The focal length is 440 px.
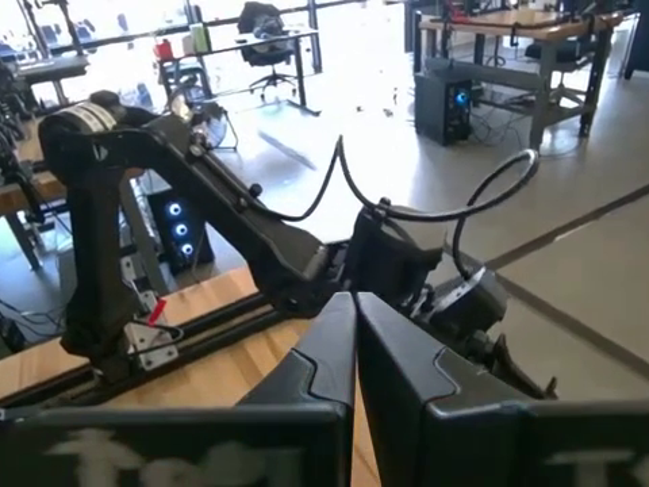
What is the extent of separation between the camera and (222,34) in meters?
4.282

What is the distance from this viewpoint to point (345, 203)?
9.196 ft

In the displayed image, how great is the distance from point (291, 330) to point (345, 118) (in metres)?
3.756

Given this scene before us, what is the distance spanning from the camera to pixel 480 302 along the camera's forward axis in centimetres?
36.5

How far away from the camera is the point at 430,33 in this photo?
12.259ft

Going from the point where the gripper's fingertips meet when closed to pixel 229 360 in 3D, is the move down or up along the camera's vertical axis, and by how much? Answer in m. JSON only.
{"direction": "down", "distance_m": 0.155}

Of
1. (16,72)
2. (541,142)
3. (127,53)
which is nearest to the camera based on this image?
(16,72)

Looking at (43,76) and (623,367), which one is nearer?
(623,367)

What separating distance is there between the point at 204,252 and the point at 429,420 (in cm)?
233.4

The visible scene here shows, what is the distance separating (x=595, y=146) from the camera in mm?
3199

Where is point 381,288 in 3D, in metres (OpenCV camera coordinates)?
(0.049, 0.038, 0.376)

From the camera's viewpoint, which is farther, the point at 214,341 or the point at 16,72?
the point at 16,72

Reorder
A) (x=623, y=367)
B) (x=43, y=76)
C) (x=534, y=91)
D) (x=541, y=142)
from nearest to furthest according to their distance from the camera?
(x=623, y=367)
(x=43, y=76)
(x=534, y=91)
(x=541, y=142)

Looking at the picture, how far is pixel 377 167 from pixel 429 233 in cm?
294.0

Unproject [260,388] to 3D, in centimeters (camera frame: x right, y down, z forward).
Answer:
(-0.9, 2.1, 6.3)

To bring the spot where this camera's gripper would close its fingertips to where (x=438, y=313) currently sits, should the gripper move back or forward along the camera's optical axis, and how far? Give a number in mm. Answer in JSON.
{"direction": "forward", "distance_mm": 275}

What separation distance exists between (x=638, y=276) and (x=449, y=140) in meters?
1.804

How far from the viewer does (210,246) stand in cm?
232.7

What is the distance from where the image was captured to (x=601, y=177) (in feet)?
9.195

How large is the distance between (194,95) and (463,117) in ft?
7.938

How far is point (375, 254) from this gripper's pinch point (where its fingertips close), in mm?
263

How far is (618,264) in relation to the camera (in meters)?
2.075

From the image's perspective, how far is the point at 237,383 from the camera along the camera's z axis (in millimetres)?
617

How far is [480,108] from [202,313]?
3.470 metres

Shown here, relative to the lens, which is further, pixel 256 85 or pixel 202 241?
pixel 256 85

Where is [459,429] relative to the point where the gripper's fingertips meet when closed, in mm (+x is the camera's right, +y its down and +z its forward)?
(6, 4, -57)

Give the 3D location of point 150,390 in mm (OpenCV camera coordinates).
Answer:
(-245, 207, 618)
